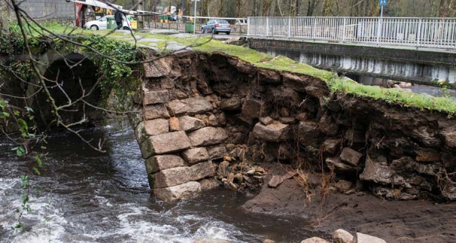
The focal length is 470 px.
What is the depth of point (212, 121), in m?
10.641
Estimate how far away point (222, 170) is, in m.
10.148
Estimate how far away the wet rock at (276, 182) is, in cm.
928.9
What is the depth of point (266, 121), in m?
9.867
